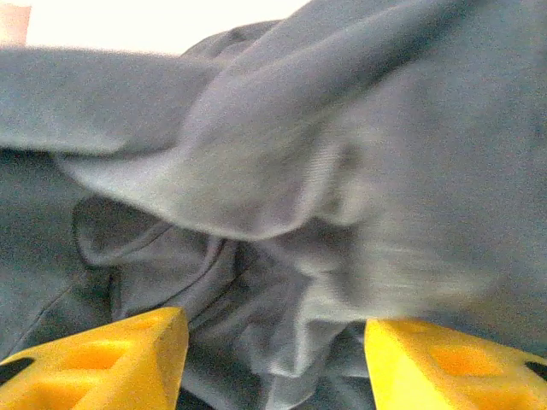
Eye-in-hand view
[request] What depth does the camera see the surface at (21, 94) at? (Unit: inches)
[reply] 4.0 in, roughly.
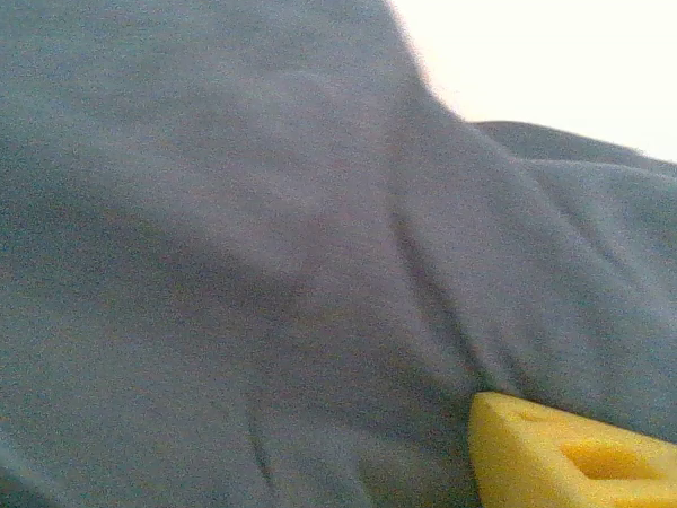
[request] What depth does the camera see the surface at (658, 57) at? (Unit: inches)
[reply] 5.9 in, roughly.
